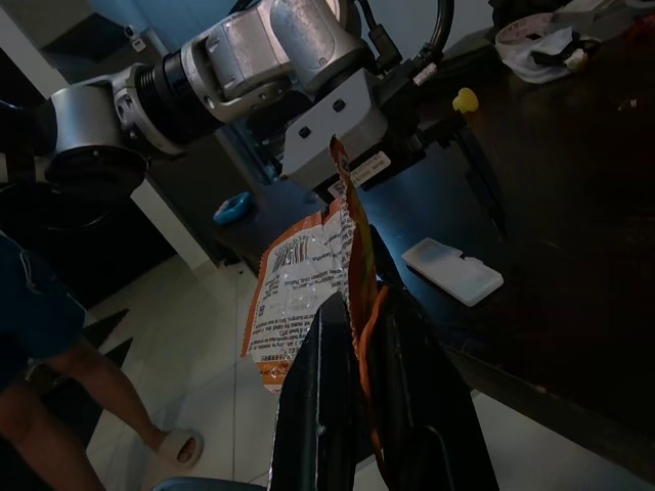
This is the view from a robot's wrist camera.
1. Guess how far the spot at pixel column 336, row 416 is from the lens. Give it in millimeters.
Its depth is about 69 millimeters.
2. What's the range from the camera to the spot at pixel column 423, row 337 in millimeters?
Around 81 millimeters.
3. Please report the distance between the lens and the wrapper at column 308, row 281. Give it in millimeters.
138 millimeters, roughly.
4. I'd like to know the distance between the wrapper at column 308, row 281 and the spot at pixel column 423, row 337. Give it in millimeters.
Looks like 63 millimeters.
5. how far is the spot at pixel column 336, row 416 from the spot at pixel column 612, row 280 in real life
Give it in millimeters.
My estimate is 202 millimeters.
